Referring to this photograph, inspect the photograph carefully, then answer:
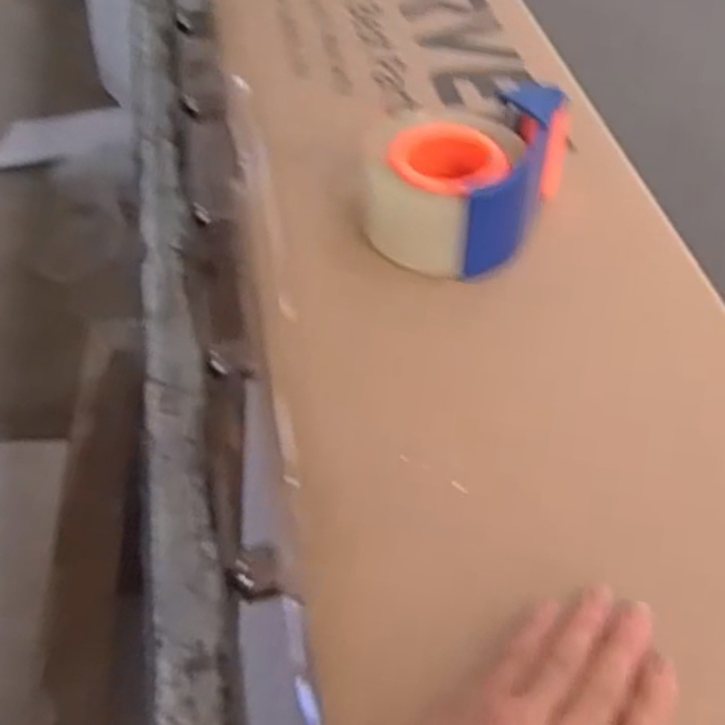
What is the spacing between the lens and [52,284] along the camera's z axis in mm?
1943

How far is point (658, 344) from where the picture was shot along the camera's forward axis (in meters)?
0.546

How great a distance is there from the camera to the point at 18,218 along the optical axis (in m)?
2.116

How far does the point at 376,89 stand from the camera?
0.724 metres

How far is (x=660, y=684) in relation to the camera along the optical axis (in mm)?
392

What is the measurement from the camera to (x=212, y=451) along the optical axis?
73.1 cm

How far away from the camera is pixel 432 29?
795mm

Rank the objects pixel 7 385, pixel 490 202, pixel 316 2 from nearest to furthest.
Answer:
pixel 490 202, pixel 316 2, pixel 7 385

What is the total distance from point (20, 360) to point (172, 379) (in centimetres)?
124.7

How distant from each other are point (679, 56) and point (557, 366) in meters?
0.652

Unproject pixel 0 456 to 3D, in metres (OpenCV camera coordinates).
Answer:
(-0.611, 0.152, 1.703)

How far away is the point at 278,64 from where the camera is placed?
73.8 centimetres

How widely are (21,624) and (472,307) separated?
48.42 inches

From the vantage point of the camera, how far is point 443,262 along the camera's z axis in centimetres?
56.0

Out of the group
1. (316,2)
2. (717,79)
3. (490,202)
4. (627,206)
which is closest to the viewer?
(490,202)

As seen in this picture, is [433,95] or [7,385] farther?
[7,385]

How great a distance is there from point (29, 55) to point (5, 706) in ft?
5.499

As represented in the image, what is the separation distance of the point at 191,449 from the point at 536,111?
1.186 ft

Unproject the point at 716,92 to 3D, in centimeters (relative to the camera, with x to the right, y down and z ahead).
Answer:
(41.2, -31.6, 99.6)

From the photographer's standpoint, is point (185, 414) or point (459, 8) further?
point (459, 8)

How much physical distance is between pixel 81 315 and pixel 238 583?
1.374m

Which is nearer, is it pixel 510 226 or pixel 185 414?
pixel 510 226

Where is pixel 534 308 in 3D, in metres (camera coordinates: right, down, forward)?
(0.109, -0.035, 0.567)
